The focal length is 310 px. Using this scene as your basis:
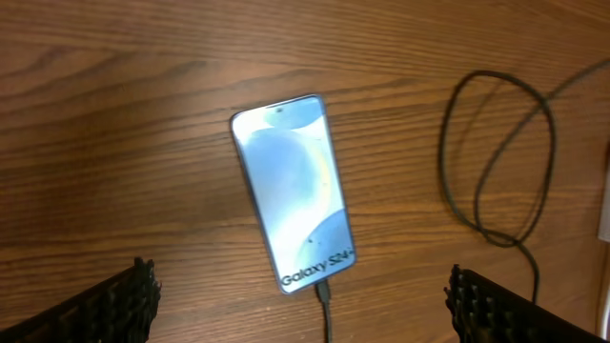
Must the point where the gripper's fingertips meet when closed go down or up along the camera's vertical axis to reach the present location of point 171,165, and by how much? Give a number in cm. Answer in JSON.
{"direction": "up", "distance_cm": 3.9}

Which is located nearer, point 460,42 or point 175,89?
point 175,89

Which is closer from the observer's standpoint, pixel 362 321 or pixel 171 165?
pixel 171 165

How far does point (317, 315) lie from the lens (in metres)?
0.290

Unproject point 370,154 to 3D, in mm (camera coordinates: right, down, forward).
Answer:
(59, -16, 285)

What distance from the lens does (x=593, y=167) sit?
0.420m

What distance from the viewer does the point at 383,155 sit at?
0.952 feet

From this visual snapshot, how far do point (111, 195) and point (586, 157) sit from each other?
0.549 m

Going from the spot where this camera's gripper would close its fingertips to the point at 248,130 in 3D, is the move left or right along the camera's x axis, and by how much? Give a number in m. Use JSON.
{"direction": "left", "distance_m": 0.042}

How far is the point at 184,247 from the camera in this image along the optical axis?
23.6 cm

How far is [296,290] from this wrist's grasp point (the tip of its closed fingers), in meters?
0.186

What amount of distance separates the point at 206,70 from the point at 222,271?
15.6 centimetres

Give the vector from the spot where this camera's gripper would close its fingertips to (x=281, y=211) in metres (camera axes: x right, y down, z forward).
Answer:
(-0.019, -0.001, 0.157)

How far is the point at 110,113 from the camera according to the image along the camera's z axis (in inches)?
8.07

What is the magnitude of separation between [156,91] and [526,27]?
0.379 metres

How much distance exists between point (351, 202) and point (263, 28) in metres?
0.163

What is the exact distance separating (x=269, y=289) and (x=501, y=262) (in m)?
0.295

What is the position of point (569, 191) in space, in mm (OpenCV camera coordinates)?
(352, 27, 409)

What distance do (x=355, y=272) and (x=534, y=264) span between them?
10.56 inches

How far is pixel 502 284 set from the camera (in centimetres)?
38.5

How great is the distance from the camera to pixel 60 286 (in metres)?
0.209

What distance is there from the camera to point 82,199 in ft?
0.677

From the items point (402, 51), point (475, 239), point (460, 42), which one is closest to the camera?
point (402, 51)

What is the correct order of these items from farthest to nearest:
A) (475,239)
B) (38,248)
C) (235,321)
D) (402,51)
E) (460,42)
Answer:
(475,239), (460,42), (402,51), (235,321), (38,248)

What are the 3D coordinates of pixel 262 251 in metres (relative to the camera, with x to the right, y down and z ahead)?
(-0.036, 0.066, 0.260)

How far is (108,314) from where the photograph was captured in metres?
0.074

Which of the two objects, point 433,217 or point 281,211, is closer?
point 281,211
